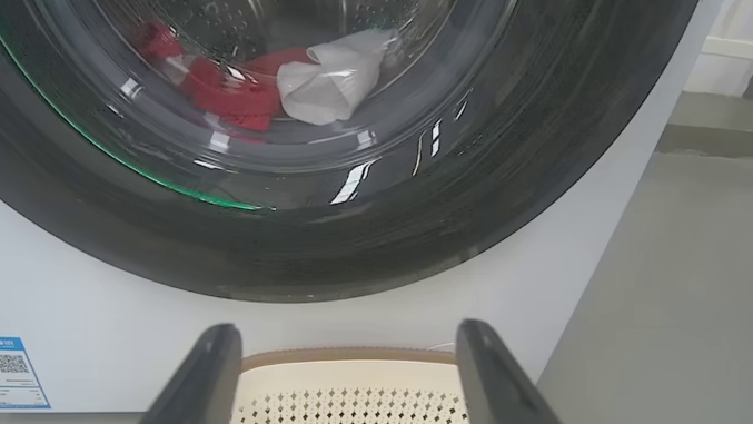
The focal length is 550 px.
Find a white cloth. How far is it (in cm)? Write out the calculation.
Position in the image: (325, 87)
Edges: (281, 97), (380, 67)
Apparent span = sqrt((380 - 281)^2 + (97 - 67)^2) = 103 px
True span ≈ 8.8 cm
Depth = focal length * true span / apparent span = 550 * 8.8 / 103 = 47.0 cm
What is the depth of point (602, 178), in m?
0.45
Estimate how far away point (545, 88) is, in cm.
34.9
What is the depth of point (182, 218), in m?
0.40
